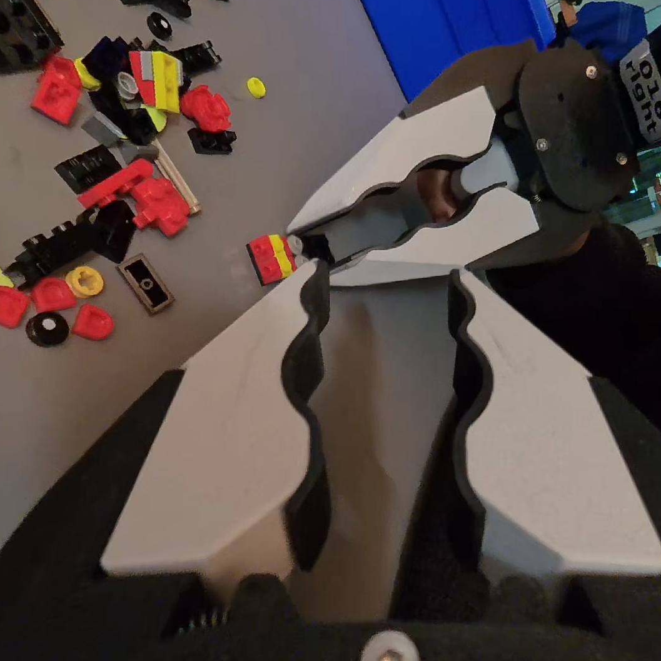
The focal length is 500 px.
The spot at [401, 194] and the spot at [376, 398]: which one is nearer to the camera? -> spot at [376, 398]
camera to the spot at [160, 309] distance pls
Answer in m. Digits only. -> 0.151
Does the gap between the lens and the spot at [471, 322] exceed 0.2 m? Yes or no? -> no
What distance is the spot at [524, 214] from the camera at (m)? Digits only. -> 0.209
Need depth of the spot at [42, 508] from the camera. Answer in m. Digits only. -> 0.077
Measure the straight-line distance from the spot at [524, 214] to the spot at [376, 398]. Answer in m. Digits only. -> 0.106
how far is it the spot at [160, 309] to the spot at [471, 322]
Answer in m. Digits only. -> 0.090
